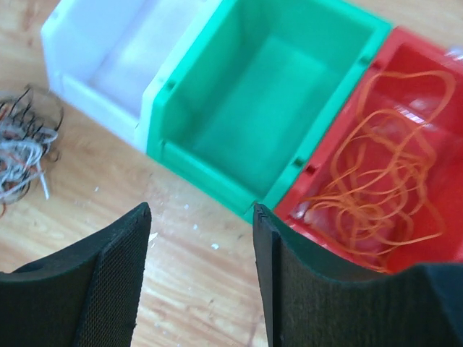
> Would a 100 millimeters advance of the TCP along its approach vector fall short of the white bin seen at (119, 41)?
Yes
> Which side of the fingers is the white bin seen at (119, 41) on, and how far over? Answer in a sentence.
The left/right gap between the gripper fingers and the white bin seen at (119, 41) measures 3.9 inches left.
